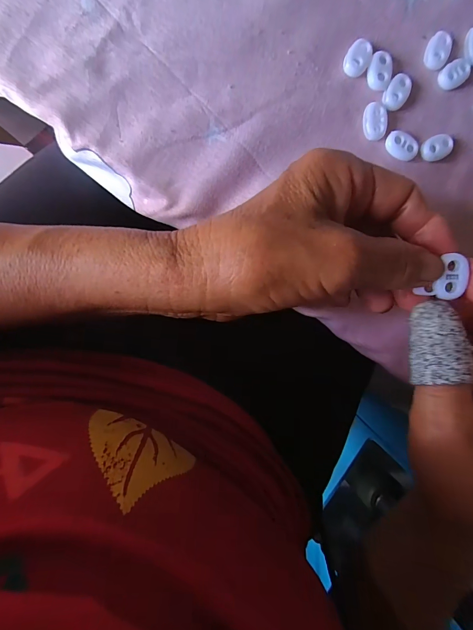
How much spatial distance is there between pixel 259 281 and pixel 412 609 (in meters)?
0.257

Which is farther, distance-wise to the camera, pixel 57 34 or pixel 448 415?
pixel 57 34

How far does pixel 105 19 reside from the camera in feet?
0.614

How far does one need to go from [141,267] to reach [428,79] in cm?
23.1

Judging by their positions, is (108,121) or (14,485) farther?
(108,121)

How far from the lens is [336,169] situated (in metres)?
0.138

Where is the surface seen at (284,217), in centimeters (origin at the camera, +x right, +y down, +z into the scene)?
(1.9, -3.8, 12.7)

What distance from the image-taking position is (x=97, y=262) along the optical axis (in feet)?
0.430

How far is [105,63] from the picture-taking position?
0.620ft

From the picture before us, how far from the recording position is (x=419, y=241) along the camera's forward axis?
162mm

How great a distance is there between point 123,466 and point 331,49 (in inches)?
10.23

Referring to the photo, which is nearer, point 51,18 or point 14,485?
point 14,485

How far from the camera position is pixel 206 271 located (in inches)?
4.95

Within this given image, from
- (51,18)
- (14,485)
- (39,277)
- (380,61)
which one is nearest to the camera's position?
(14,485)

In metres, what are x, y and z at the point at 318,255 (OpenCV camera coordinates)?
(0.031, -0.022, 0.122)

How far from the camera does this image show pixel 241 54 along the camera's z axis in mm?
198

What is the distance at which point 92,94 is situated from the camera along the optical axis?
19.0cm

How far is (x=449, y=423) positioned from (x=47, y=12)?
30.0 cm

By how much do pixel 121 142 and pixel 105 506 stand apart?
19.1 centimetres

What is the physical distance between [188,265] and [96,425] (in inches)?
2.97

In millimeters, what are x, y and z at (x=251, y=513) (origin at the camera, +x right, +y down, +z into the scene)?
(8, 96, 158)

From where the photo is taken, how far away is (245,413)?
217mm

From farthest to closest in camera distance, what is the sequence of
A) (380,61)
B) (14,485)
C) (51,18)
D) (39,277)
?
(380,61), (51,18), (39,277), (14,485)
